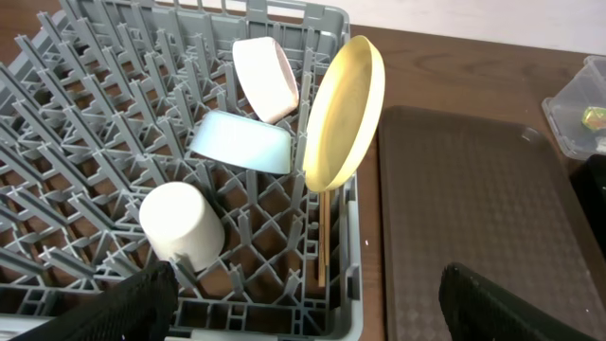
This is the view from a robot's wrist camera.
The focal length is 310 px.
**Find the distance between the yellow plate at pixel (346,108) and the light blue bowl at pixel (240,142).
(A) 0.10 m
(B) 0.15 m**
B

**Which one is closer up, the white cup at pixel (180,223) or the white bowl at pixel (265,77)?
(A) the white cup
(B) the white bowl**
A

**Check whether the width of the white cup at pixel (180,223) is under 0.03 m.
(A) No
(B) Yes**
A

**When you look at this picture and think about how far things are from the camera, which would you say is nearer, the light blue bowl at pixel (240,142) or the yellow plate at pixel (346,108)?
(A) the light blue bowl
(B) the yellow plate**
A

